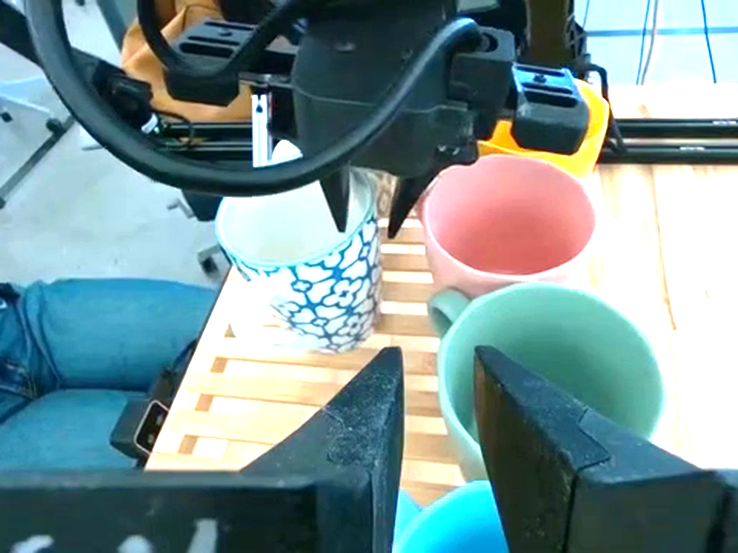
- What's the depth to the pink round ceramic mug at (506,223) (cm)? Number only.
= 29.7
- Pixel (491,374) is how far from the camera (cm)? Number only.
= 9.2
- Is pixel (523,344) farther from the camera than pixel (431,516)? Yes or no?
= yes
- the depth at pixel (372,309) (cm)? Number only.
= 31.6
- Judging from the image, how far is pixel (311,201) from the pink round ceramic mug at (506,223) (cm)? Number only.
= 11.8
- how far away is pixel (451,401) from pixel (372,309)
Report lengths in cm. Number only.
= 12.4
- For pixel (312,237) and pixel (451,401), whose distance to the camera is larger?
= pixel (312,237)
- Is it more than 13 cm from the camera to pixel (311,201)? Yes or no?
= yes
